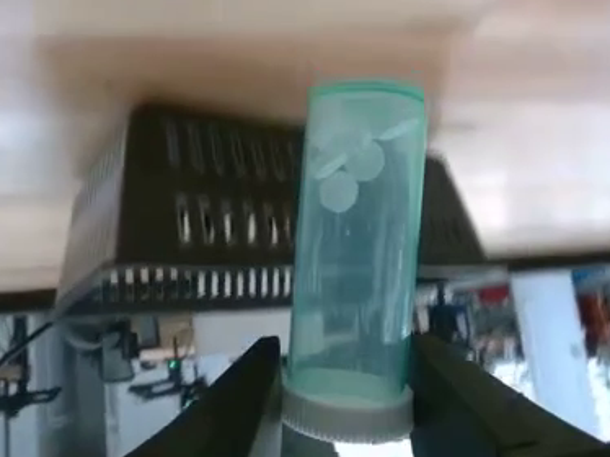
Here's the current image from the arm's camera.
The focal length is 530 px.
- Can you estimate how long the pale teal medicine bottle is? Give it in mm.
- 60 mm.
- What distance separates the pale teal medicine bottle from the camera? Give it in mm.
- 86 mm.
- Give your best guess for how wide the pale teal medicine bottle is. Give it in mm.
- 21 mm.
